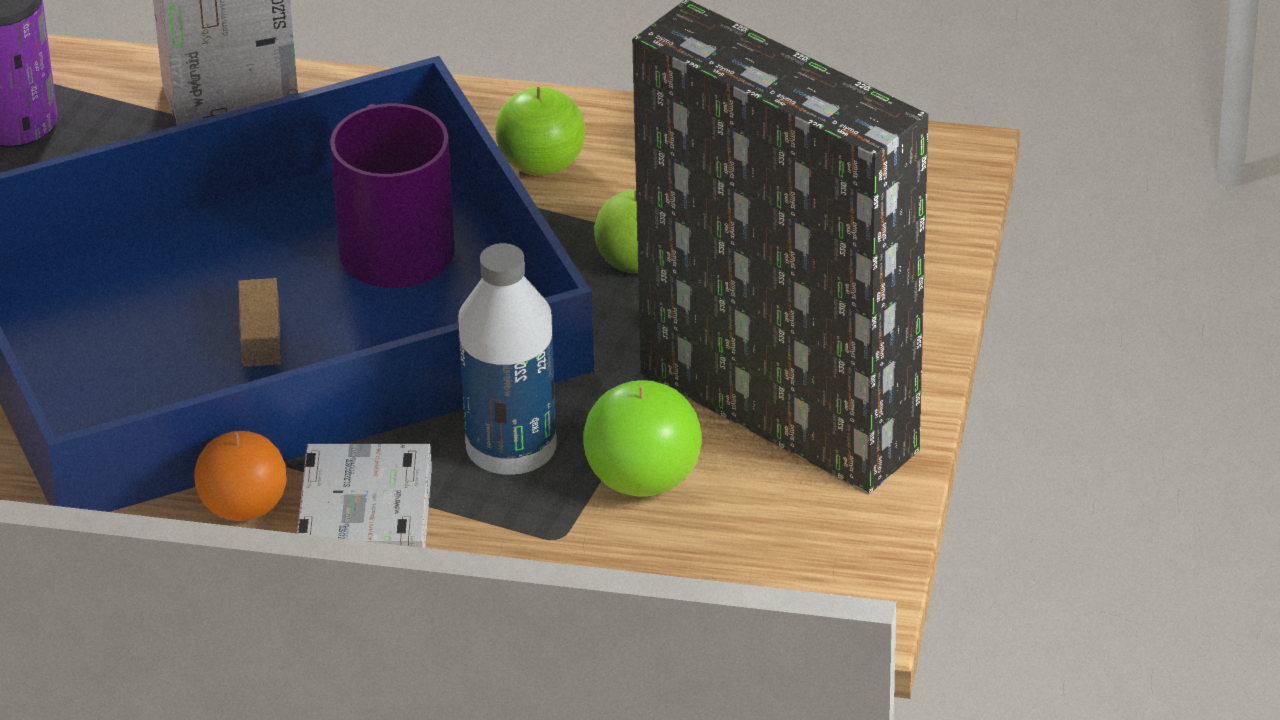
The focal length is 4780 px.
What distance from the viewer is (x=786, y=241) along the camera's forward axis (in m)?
3.222

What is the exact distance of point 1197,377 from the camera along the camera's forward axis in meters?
4.597

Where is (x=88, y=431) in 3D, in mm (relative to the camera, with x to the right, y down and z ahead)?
(-377, 49, 3263)

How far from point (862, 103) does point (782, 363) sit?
22.7cm

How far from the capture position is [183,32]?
11.734 feet

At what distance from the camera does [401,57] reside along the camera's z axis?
197.06 inches

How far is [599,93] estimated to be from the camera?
12.007 feet

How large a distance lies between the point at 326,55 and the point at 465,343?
1.776 metres

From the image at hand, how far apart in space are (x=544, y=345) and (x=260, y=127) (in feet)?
1.243

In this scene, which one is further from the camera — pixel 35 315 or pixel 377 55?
pixel 377 55

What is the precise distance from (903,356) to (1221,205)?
159.0 centimetres

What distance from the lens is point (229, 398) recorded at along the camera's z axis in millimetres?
3292

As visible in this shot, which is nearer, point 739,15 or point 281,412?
point 281,412

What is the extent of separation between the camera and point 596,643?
2.957 m

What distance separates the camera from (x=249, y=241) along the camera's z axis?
11.574 ft

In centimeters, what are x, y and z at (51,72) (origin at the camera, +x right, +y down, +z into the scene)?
(-44.5, -21.8, 361.3)

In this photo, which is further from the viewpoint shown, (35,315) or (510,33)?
(510,33)
